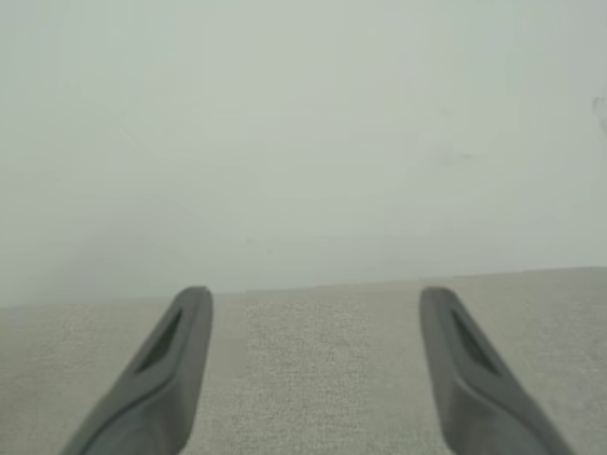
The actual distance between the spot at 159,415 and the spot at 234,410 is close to 26.3 cm.
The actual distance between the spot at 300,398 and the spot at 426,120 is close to 36.9 cm.
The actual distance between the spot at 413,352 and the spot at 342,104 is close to 30.9 cm.
